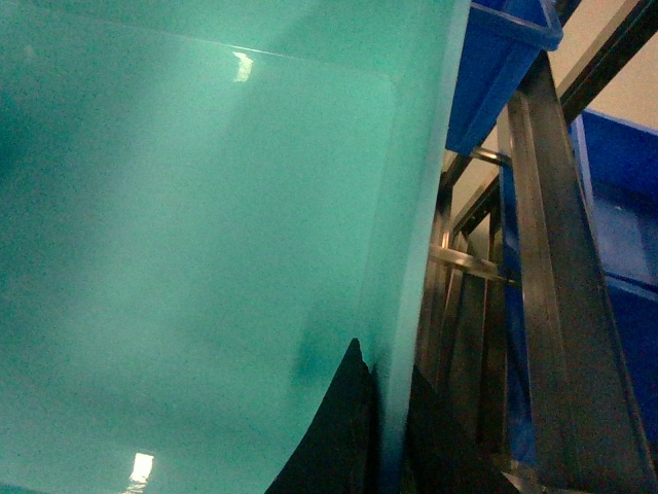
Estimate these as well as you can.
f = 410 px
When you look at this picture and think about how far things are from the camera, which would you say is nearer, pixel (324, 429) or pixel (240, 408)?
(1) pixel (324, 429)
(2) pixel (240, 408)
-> (1)
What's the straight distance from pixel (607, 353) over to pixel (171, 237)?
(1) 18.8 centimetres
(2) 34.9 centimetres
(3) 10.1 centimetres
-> (2)
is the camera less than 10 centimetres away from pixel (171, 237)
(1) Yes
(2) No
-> (2)
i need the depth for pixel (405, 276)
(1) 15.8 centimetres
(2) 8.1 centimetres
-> (2)
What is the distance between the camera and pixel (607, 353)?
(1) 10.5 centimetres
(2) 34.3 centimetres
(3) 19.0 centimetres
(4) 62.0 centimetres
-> (2)
